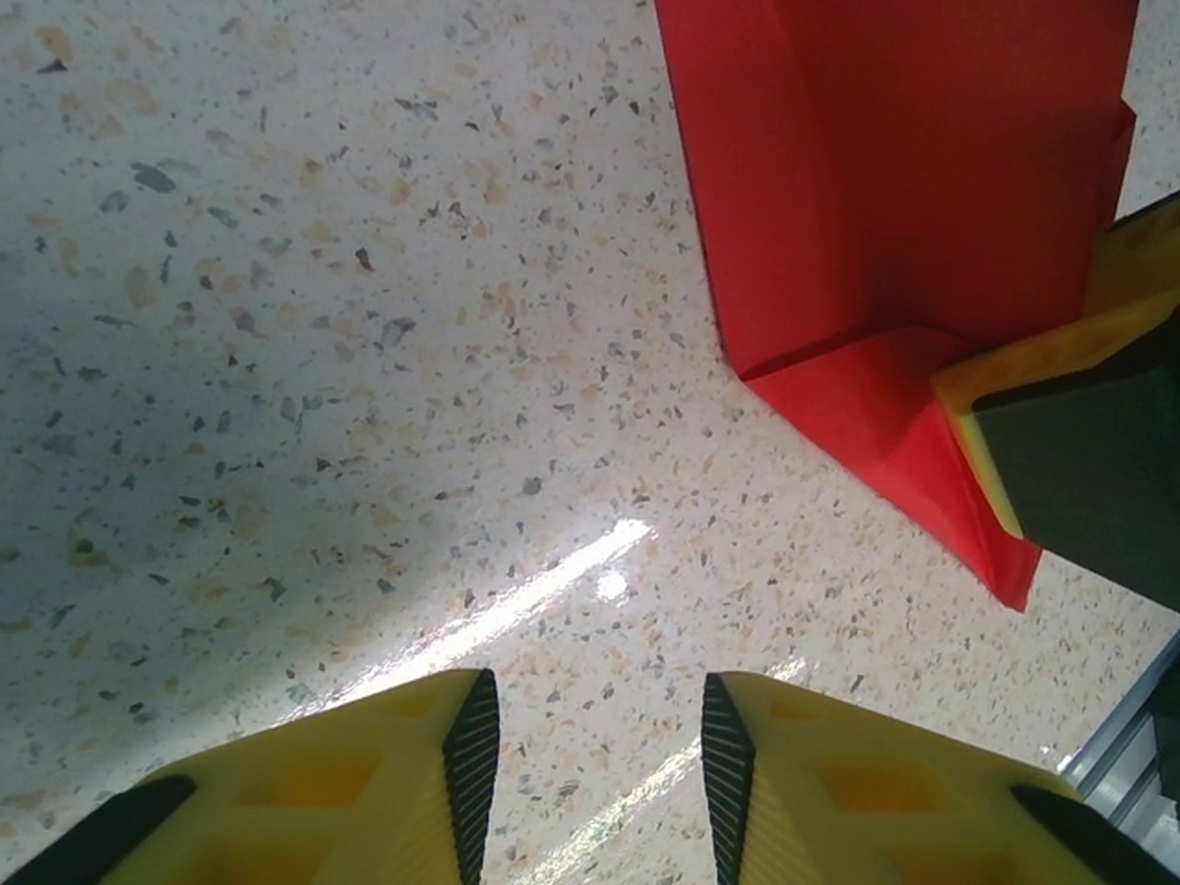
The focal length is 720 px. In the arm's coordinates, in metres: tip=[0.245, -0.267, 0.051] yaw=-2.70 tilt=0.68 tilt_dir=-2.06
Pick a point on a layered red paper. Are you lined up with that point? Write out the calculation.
Layered red paper: pixel (908, 165)
Going straight down, the gripper lands at: (474, 615)
Gap right in the picture ≈ 0.090 m
Gap up in the picture ≈ 0.088 m
Picture right, in the arm's axes = (cos(yaw), sin(yaw)) = (cos(-2.70), sin(-2.70)) = (-0.904, -0.427)
Picture up, in the arm's axes = (-sin(yaw), cos(yaw)) = (0.427, -0.904)
Move = gap right × picture right + gap up × picture up = 0.090 × (-0.904, -0.427) + 0.088 × (0.427, -0.904) = (-0.044, -0.118) m
Goal = tip + move = (0.245, -0.267) + (-0.044, -0.118) = (0.201, -0.385) m
Distance to move = √((-0.044)² + (-0.118)²) = 0.126 m
Lined up (within 0.02 m)? 0.126 ≥ 0.02, so no
